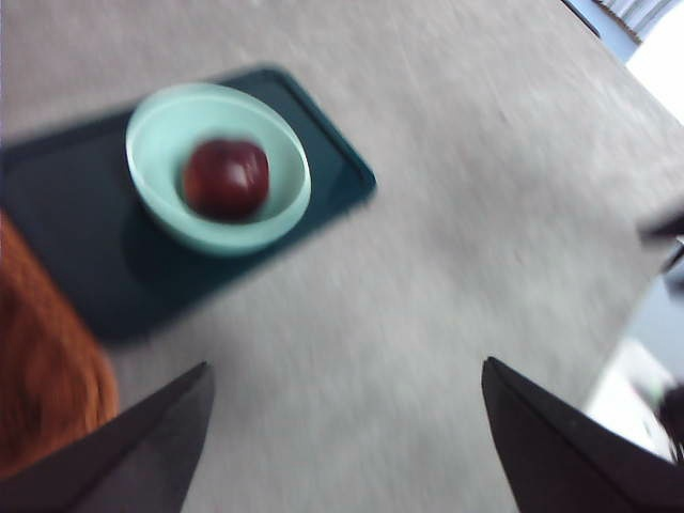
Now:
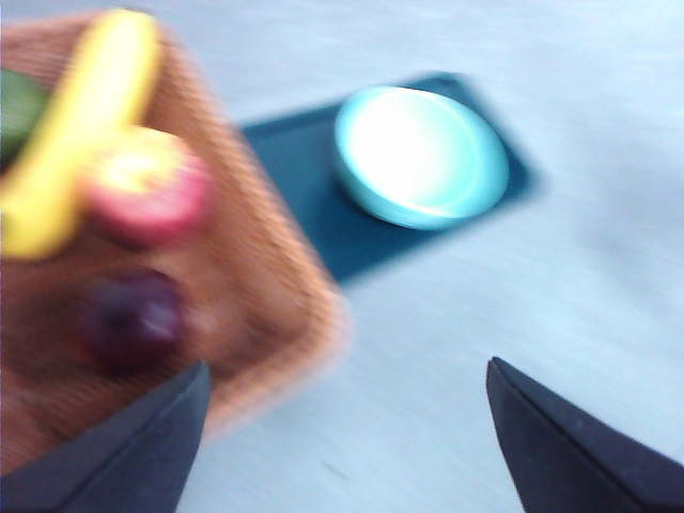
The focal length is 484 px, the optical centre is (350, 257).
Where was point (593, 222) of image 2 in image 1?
[432, 219]
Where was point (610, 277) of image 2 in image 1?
[450, 274]
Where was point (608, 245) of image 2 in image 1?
[447, 241]
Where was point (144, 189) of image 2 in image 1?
out of view
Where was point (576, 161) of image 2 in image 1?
[413, 157]
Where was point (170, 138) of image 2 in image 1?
out of view
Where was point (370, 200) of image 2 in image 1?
[173, 232]
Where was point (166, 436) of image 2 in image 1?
on the gripper
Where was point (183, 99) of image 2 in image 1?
out of view
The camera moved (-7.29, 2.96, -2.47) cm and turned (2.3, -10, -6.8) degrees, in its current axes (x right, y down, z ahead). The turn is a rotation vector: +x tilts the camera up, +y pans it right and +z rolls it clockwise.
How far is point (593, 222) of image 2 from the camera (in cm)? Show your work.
Match in image 1: (432, 219)
Lens distortion: small
Corrected for the turn = (432, 219) rotated by (-2.3, 10, 6.8) degrees = (525, 253)
Disparity in x = 525 - 593 = -68 px
Pixels from centre = 525 - 350 = 175 px
Depth = (focal length · move right - pixels from centre · move ahead) / disparity = (484 · (-7.29) - 175 · (-2.47)) / (-68) = (-3528.36 - (-432.25)) / (-68) = -3096.11 / (-68) = 45.5 cm
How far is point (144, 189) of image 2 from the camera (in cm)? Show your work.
Match in image 1: out of view, so can't triangulate
Depth ≈ 26.9 cm
